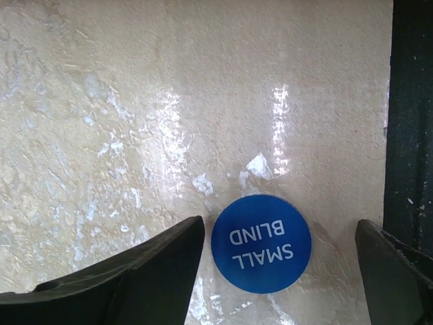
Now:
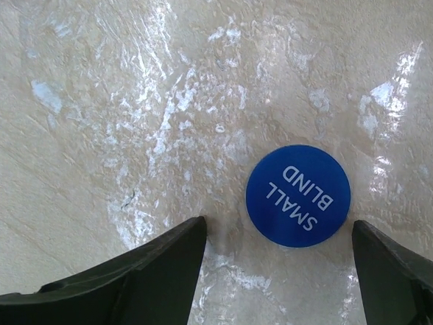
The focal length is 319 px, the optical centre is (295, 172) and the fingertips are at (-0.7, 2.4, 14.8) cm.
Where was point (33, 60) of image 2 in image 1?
out of view
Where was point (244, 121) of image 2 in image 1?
[143, 218]
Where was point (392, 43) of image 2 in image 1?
[254, 118]
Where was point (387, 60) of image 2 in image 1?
[254, 134]
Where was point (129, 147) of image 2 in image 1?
[54, 260]
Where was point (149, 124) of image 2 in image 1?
[66, 237]
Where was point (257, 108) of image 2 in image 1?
[151, 204]
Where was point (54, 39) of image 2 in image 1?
out of view
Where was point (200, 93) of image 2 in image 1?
[102, 202]
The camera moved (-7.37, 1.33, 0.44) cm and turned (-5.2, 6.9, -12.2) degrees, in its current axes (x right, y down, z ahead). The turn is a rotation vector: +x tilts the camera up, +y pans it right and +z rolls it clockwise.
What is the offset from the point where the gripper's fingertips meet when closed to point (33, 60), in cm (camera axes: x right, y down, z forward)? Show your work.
In image 1: out of view, so can't triangulate
Depth: about 13.7 cm
Right of the camera: about -11.4 cm
Down from the camera: about -4.9 cm
From the fingertips = (right, down, depth) - fingertips = (-11.4, -4.9, 13.7) - (-0.7, 2.4, 14.8) = (-10.7, -7.3, -1.1) cm
If I closed now, would that point be between the fingertips? no
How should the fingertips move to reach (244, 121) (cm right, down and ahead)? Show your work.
In image 1: (143, 218)
Lens distortion: small
Without the rotation = (143, 218) rotated by (5.2, -6.9, 12.2) degrees = (90, 152)
Parallax in x = 90 - 244 = -154 px
Pixels from centre = 90 - 295 = -205 px
Depth = (focal length * move right - pixels from centre * move ahead) / parallax = (319 * (-7.37) - (-205) * 0.44) / (-154) = (-2351.03 - (-90.2)) / (-154) = -2260.83 / (-154) = 14.7 cm
Right of the camera = (x - centre x) * depth / focal length = (244 - 295) * 14.7 / 319 = -2.4 cm
Down from the camera = (y - centre y) * depth / focal length = (121 - 172) * 14.7 / 319 = -2.4 cm
From the fingertips = (right, down, depth) - fingertips = (-2.4, -2.4, 14.7) - (-0.7, 2.4, 14.8) = (-1.7, -4.8, -0.1) cm
If I closed now, would that point be between the fingertips? no
